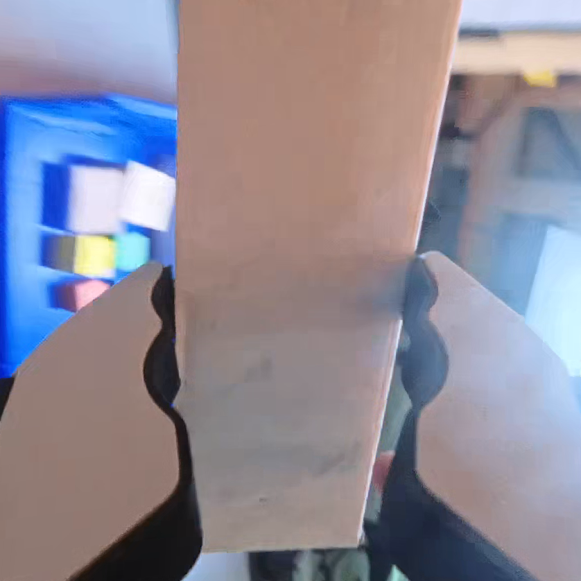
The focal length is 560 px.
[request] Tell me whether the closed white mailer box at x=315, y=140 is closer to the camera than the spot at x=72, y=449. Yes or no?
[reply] No.
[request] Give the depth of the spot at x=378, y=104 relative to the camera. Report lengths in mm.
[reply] 109 millimetres.
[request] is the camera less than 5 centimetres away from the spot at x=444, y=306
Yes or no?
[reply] No.
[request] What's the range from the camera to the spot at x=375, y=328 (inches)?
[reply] 5 inches.
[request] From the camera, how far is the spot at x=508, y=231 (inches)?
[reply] 99 inches.
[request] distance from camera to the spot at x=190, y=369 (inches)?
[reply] 5 inches.
